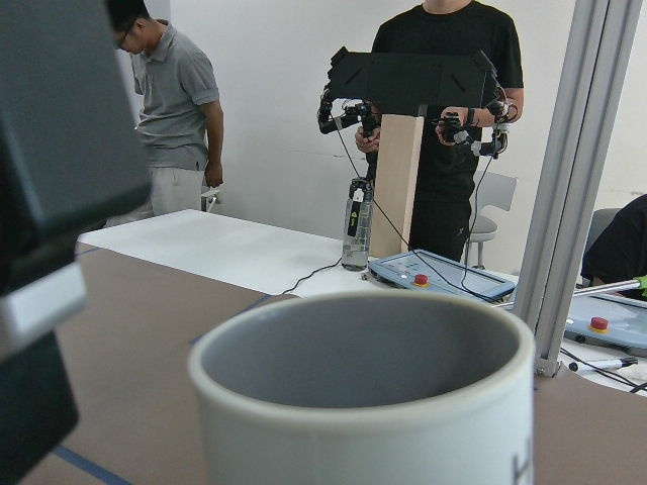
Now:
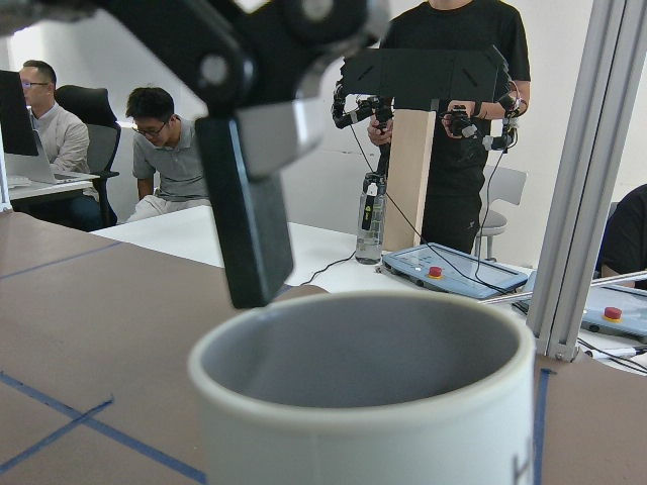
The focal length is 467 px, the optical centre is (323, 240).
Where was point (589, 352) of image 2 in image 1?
[574, 364]
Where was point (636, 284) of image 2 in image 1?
[623, 293]
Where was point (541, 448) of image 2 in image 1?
hidden
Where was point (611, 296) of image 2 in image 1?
[598, 306]
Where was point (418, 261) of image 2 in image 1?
[404, 268]
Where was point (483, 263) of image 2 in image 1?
[470, 270]
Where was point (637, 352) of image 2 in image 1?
[623, 363]
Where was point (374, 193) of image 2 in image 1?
[360, 199]
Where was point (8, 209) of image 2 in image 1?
out of view
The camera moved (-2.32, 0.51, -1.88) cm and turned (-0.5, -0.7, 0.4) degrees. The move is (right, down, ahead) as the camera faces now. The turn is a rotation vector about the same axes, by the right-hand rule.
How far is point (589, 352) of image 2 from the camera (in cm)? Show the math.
Match in image 1: (574, 364)
Lens distortion: small
With the camera's turn undone = (574, 364) rotated by (0.5, 0.7, -0.4) degrees = (582, 359)
Parallax in x = 582 − 589 = -7 px, too small to triangulate
Estimated depth ≈ 81.6 cm
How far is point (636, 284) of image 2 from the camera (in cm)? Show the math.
Match in image 1: (623, 293)
Lens distortion: small
With the camera's turn undone = (623, 293) rotated by (0.5, 0.7, -0.4) degrees = (631, 287)
Parallax in x = 631 − 636 = -5 px, too small to triangulate
Estimated depth ≈ 105.5 cm
